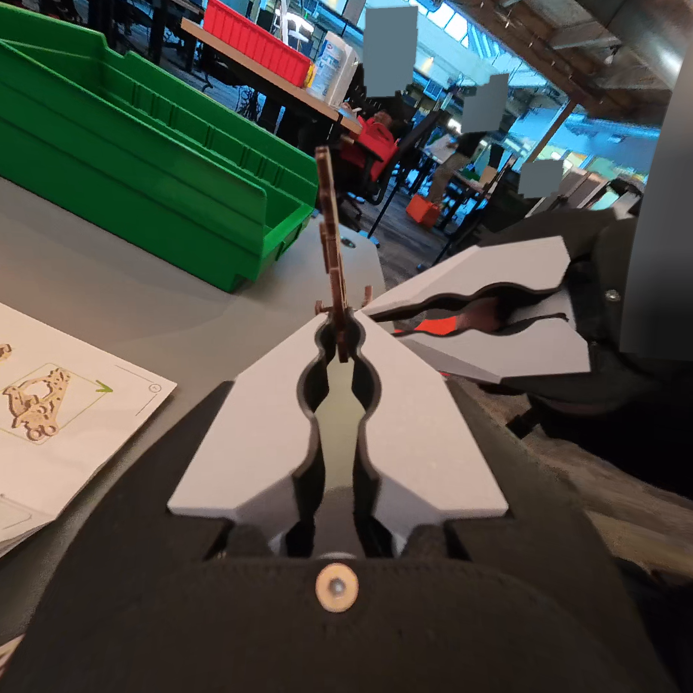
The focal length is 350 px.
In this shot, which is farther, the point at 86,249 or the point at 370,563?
the point at 86,249

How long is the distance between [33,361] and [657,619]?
0.401m

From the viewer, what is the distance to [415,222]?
4763 mm

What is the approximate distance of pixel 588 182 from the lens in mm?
1674

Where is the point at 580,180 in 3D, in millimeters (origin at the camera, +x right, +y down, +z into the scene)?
(1137, -811, 1707)

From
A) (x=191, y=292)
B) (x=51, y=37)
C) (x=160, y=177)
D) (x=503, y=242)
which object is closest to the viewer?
(x=503, y=242)

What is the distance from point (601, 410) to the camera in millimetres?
226

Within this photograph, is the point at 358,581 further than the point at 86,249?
No

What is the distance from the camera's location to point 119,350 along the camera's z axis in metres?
0.214

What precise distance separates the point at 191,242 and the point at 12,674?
0.288 m

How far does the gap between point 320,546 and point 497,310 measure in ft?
0.527

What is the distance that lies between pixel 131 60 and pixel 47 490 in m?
0.470

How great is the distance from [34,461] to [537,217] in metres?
0.249

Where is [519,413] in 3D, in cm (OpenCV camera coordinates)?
(97.6, 37.2, 196.3)

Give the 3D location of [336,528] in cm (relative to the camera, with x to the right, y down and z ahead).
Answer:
(-0.6, 10.4, 19.8)

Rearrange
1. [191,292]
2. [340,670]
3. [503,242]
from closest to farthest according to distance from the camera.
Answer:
[340,670]
[503,242]
[191,292]

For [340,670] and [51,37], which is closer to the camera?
[340,670]

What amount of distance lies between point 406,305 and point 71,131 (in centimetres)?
28.2

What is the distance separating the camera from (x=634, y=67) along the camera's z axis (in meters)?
4.802

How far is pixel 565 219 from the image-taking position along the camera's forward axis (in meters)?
0.164

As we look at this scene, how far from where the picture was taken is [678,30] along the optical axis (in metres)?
3.213

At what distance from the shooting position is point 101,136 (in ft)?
0.805

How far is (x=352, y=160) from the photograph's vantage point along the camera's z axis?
7.319 ft
